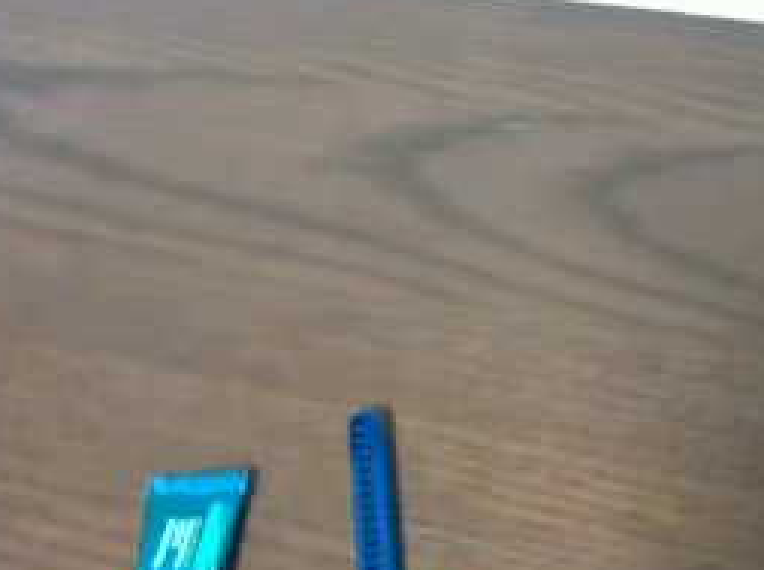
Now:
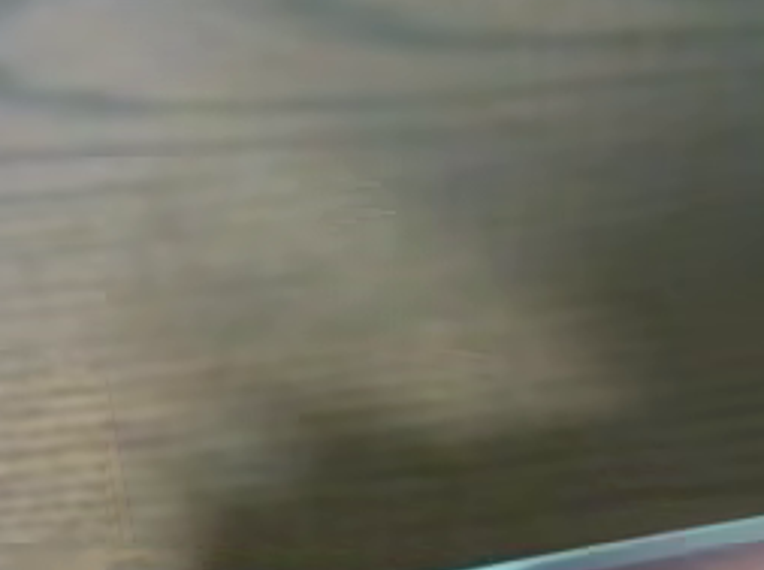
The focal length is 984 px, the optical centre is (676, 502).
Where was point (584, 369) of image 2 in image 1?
out of view
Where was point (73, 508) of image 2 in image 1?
[584, 569]
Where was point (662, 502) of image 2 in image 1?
out of view
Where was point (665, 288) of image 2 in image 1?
out of view
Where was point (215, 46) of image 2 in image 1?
out of view
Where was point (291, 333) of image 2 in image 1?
out of view
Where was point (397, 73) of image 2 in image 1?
out of view
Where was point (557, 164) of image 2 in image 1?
out of view
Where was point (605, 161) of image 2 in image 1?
out of view
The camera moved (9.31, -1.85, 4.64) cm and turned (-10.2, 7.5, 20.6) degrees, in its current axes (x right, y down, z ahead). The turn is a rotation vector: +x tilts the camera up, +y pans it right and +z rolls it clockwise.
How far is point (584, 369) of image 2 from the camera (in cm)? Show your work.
In image 1: out of view, so can't triangulate
Depth ≈ 26.7 cm
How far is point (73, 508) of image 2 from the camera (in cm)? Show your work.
In image 1: (584, 569)
Lens distortion: small
Without the rotation = (584, 569) rotated by (10.2, -7.5, -20.6) degrees = (453, 449)
Parallax in x = 453 - 73 = 380 px
Pixels from centre = 453 - 676 = -223 px
Depth = (focal length · move right - pixels from centre · move ahead) / parallax = (984 · 9.31 - (-223) · 4.64) / 380 = (9161.04 - (-1034.72)) / 380 = 10195.76 / 380 = 26.8 cm
